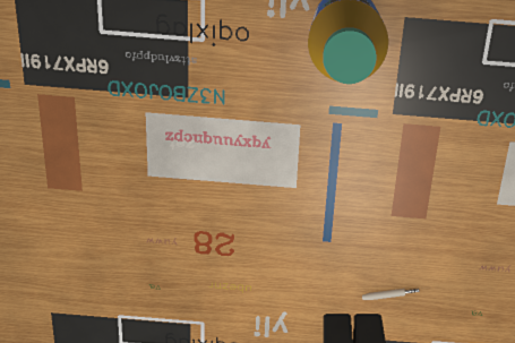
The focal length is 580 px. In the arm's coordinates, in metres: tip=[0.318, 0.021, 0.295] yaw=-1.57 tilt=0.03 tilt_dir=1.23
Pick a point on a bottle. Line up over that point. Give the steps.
Bottle: pixel (348, 43)
Spot straight below the gripper: (343, 82)
Error right in the image: about 0.000 m
Error up in the image: about 0.060 m
Image right, in the arm's axes = (cos(yaw), sin(yaw)) = (cos(-1.57), sin(-1.57)) = (0.001, -1.000)
Image up, in the arm's axes = (-sin(yaw), cos(yaw)) = (1.000, 0.001)
Move = error right * image right + error up * image up = 0.000 * (0.001, -1.000) + 0.060 * (1.000, 0.001) = (0.060, 0.000) m
Goal = tip + move = (0.318, 0.021) + (0.060, 0.000) = (0.378, 0.021) m
Distance to move = sqrt(0.060^2 + 0.000^2) = 0.060 m
Lined up before the move (within 0.02 m)? 0.060 >= 0.02, so no
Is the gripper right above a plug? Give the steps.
Plug: pixel (388, 293)
Spot straight below the gripper: (343, 82)
Error right in the image: about 0.048 m
Error up in the image: about -0.205 m
Image right, in the arm's axes = (cos(yaw), sin(yaw)) = (cos(-1.57), sin(-1.57)) = (0.001, -1.000)
Image up, in the arm's axes = (-sin(yaw), cos(yaw)) = (1.000, 0.001)
Move = error right * image right + error up * image up = 0.048 * (0.001, -1.000) + (-0.205) * (1.000, 0.001) = (-0.205, -0.048) m
Goal = tip + move = (0.318, 0.021) + (-0.205, -0.048) = (0.113, -0.027) m
Distance to move = sqrt((-0.205)^2 + (-0.048)^2) = 0.211 m
Lined up (within 0.02 m)? 0.211 >= 0.02, so no
